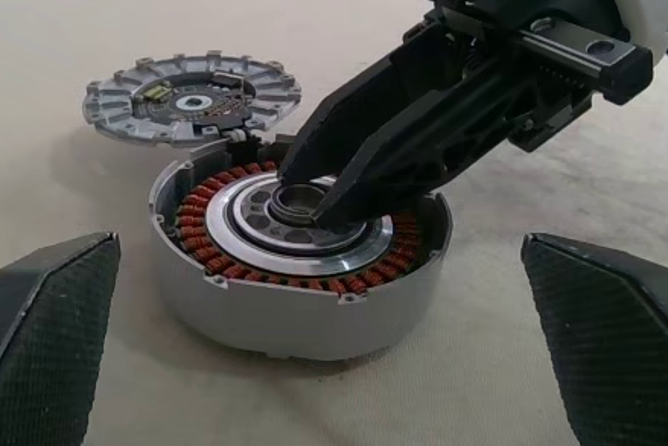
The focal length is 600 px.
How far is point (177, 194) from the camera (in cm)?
20.8
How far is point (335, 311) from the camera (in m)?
0.160
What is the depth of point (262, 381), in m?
0.169
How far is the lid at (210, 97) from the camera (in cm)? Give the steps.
Physical span ≈ 9.8 cm
Opposite edges: (83, 109), (300, 90)
Span in pixels = √((300 - 83)² + (109 - 90)²) = 218 px
Depth = focal length × physical span / span in pixels = 600 × 9.8 / 218 = 27.0 cm
